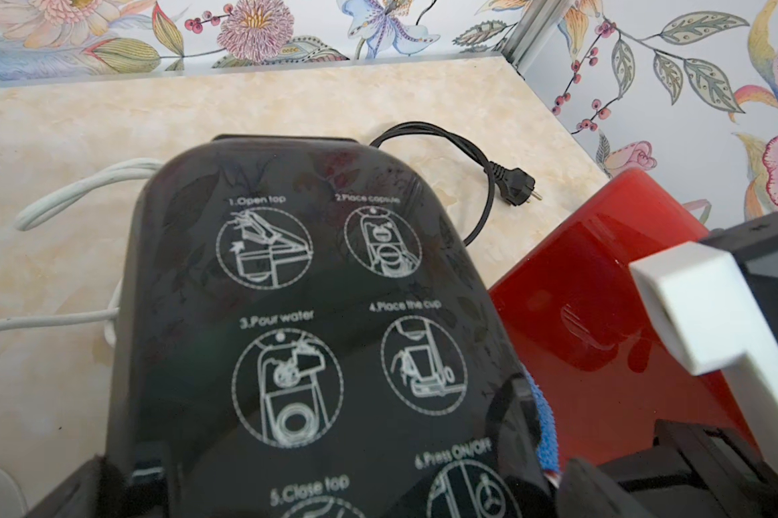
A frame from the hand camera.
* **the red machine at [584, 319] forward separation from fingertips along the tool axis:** 15.4 cm
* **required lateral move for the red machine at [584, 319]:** right
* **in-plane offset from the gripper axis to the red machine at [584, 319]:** right 14.6 cm, down 7.6 cm
